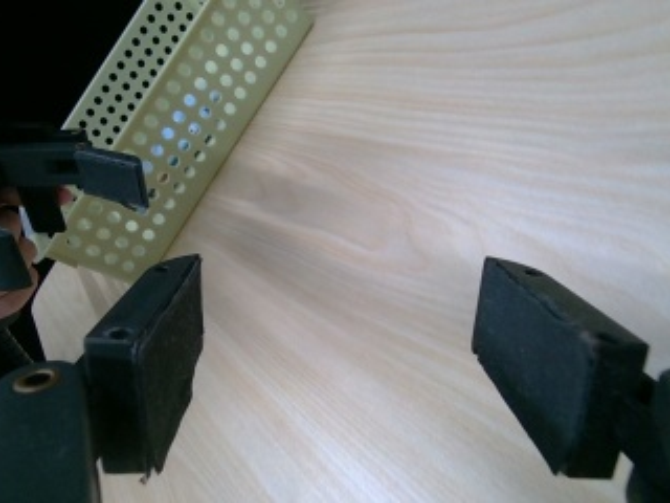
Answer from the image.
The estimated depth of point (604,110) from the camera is 8 in.
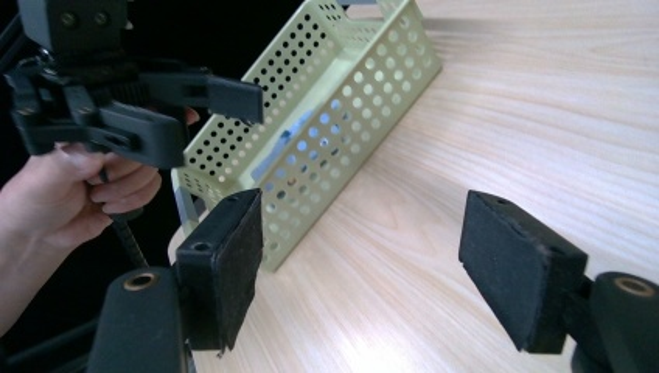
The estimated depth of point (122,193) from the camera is 9 in.
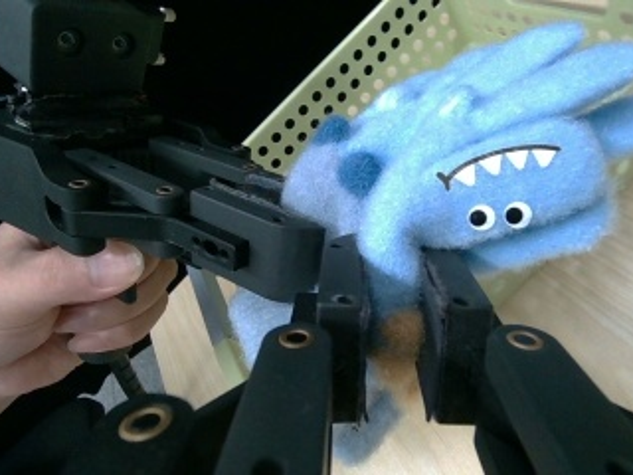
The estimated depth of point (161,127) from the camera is 7 in.
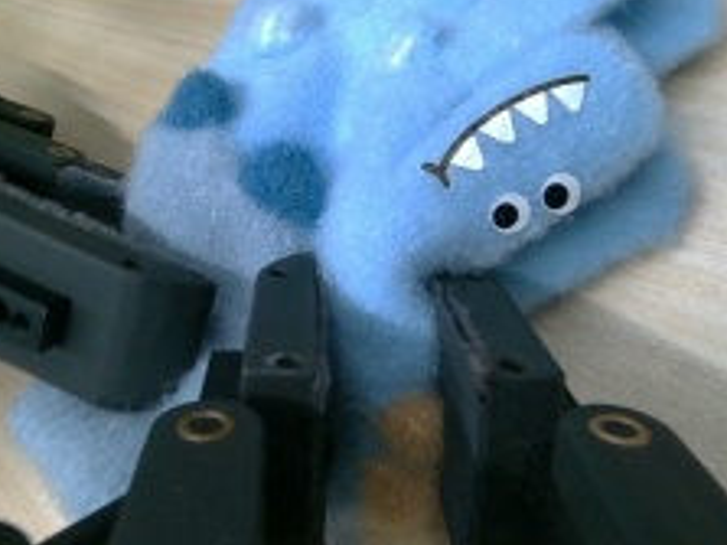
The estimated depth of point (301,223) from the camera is 5 in.
